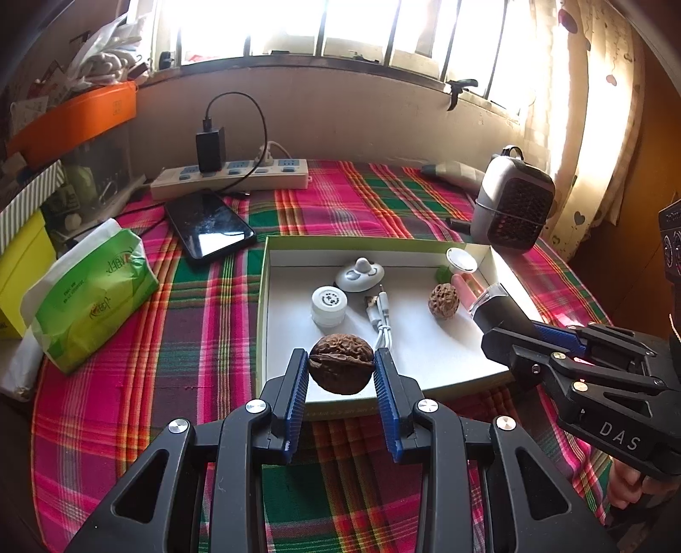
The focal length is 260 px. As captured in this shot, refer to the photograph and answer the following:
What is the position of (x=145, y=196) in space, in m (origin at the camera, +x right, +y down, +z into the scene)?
(-0.325, -0.155, 0.330)

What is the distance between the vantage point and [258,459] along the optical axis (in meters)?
0.062

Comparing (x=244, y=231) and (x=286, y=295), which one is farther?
(x=244, y=231)

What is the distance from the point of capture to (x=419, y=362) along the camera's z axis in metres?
0.189

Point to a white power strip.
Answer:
[229, 176]

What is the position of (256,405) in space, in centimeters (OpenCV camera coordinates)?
(-2.8, 3.8, 7.7)

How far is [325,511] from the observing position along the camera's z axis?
0.110 metres

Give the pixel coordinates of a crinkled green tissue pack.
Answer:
[91, 306]

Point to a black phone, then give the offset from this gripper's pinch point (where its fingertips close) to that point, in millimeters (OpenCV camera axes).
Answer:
(208, 227), offset (-147, -104, 131)

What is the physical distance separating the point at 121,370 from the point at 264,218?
229 mm

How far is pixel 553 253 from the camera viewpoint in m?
0.371

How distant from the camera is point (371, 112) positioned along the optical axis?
17.74 inches

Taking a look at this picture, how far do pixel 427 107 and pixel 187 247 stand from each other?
54.4cm

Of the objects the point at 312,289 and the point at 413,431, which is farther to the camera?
the point at 312,289

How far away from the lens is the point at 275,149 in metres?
0.424

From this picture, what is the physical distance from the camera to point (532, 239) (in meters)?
0.296

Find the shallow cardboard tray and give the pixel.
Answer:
[262,306]

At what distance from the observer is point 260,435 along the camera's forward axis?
0.227 feet

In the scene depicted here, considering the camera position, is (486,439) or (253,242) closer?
(486,439)

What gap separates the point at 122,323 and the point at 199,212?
0.168 metres

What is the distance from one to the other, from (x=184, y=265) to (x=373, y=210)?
0.249m
